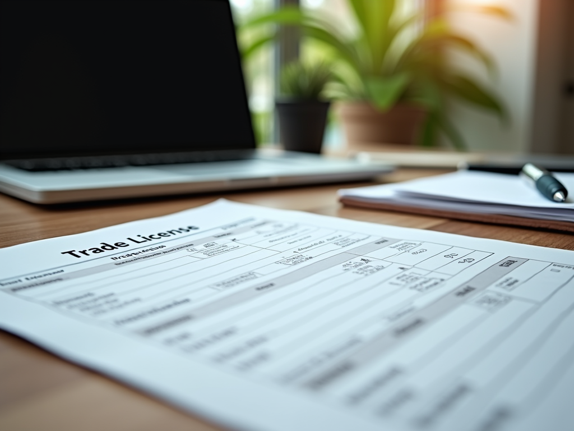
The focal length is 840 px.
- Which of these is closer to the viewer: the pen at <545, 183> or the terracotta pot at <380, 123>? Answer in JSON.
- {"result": "pen"}
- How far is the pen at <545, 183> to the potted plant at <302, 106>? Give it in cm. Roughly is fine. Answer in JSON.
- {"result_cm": 38}
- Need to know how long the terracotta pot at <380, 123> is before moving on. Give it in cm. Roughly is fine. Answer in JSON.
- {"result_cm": 14}
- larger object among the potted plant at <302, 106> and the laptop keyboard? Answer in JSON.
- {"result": "laptop keyboard"}
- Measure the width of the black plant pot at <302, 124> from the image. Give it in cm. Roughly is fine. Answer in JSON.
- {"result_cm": 6}
